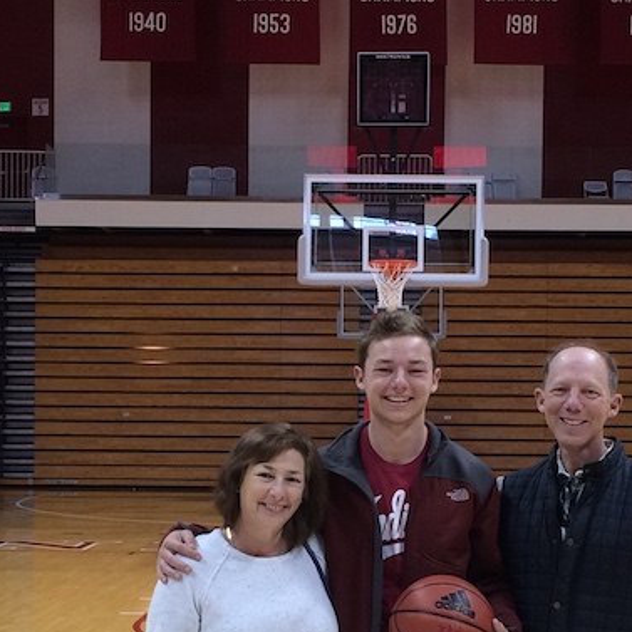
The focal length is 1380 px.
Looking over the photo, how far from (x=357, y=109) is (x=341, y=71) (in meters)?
2.33

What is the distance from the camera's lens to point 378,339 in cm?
280

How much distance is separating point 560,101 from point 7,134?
27.0ft

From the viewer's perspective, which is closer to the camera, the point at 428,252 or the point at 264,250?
the point at 428,252

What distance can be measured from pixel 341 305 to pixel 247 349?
220cm

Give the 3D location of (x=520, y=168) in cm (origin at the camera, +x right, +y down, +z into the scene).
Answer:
(279, -200, 1895)

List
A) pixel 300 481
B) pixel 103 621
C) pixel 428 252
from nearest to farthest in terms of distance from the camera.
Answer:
1. pixel 300 481
2. pixel 103 621
3. pixel 428 252

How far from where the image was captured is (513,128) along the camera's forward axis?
67.7 ft

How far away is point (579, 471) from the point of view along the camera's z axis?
9.11ft

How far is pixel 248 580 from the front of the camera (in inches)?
102

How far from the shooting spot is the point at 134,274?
20160mm

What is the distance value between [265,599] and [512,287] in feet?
56.9

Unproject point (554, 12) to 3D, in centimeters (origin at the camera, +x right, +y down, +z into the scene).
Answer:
(341, -432, 2007)

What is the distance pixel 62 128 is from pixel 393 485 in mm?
18940

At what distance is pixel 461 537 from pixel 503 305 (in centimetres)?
1699

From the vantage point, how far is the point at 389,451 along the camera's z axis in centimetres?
283

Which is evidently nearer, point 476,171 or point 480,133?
point 476,171

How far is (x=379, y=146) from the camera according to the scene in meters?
19.1

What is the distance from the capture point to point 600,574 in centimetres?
267

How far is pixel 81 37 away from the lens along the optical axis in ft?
69.3

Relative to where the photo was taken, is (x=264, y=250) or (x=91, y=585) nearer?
(x=91, y=585)

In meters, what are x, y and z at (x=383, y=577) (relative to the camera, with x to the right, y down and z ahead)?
(0.14, 0.53, 2.76)

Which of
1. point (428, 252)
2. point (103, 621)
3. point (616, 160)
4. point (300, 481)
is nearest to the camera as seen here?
point (300, 481)
